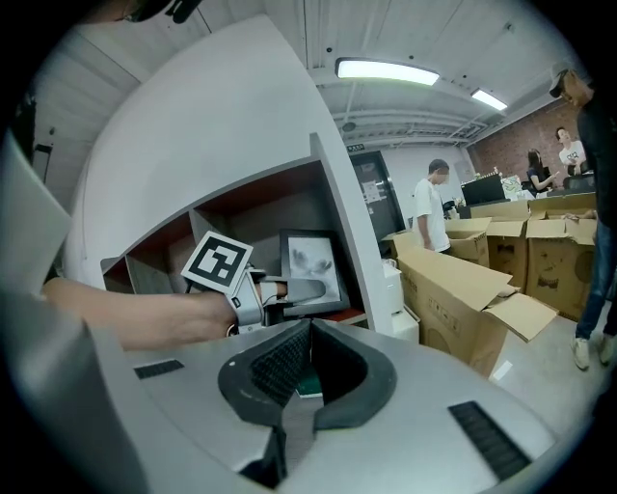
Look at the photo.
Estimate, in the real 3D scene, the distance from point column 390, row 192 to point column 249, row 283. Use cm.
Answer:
371.5
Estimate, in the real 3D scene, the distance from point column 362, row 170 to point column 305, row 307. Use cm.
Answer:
363.9
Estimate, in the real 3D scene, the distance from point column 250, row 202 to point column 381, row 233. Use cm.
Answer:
332.7
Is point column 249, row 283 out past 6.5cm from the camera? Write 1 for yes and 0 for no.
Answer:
1
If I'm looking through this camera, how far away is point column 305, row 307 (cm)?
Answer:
21.2
